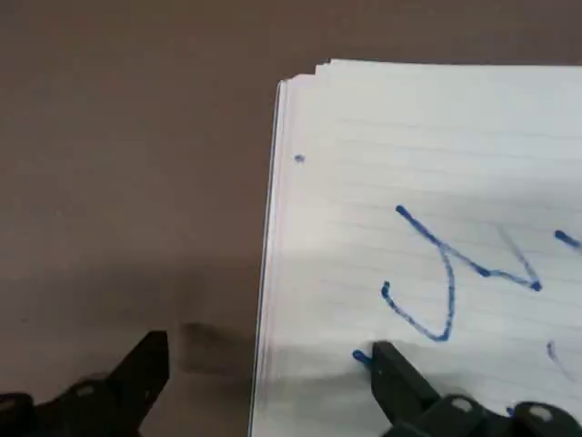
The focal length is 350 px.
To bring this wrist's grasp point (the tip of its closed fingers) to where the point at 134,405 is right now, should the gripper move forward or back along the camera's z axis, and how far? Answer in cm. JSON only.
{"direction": "back", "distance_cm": 4.5}

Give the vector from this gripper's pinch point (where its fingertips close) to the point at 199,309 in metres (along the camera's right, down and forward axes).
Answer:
(-0.033, -0.012, 0.002)

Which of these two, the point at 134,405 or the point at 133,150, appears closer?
the point at 134,405

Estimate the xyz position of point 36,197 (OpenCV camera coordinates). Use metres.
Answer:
(-0.125, -0.013, 0.171)

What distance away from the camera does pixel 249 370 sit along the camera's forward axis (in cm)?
15.4

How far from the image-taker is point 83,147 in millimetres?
166

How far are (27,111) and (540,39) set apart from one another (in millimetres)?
226

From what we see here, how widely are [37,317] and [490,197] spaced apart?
0.211m

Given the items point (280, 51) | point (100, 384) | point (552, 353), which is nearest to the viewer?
point (100, 384)

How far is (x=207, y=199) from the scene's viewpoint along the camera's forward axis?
0.511 ft

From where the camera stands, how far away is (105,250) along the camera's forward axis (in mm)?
165

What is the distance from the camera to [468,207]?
132mm

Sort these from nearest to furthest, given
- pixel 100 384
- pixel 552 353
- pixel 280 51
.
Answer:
1. pixel 100 384
2. pixel 552 353
3. pixel 280 51

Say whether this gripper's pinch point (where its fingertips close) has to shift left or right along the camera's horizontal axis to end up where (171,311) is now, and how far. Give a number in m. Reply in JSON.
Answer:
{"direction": "left", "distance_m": 0.047}

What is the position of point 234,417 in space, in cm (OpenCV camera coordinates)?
(-2.6, 8.6, 15.6)

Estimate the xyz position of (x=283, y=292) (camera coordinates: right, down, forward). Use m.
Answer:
(-0.004, 0.029, 0.147)

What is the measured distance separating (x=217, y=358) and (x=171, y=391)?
2.8 centimetres

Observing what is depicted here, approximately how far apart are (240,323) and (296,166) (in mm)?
72

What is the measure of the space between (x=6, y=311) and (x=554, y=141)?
25.3 cm

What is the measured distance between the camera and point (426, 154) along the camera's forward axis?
0.135 meters

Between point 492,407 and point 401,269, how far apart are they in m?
0.061

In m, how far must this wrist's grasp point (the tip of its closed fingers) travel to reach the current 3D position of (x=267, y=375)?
0.016

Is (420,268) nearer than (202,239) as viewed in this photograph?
Yes

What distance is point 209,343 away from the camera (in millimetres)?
157

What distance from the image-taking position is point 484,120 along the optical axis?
0.428 feet

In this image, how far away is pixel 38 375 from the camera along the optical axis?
17.3cm
